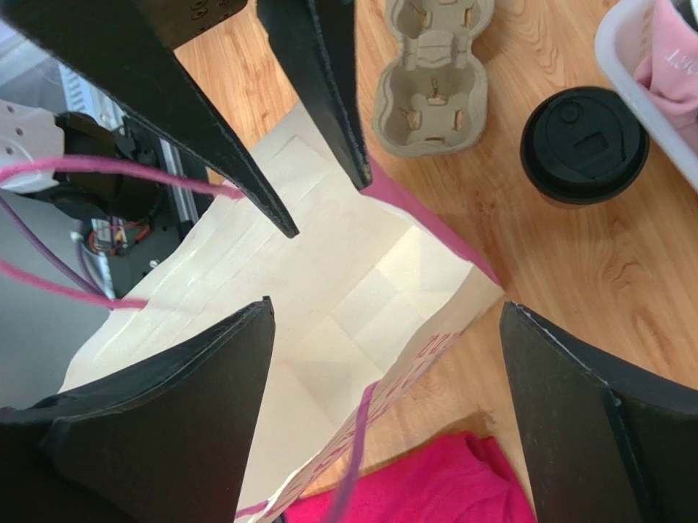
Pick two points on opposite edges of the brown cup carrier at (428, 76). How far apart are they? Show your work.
Actual size: about 10.0 cm
Opposite edges: (382, 73), (487, 81)
Size in pixels = sqrt((487 - 382)^2 + (81 - 73)^2) = 105 px
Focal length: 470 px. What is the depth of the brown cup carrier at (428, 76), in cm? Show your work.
Distance = focal length * actual size / size in pixels = 470 * 10.0 / 105 = 44.8 cm
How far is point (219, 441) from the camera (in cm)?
10.5
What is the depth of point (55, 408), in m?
0.070
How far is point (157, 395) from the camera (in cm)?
7.9
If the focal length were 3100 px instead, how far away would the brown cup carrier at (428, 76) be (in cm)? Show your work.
Distance = focal length * actual size / size in pixels = 3100 * 10.0 / 105 = 295.2 cm
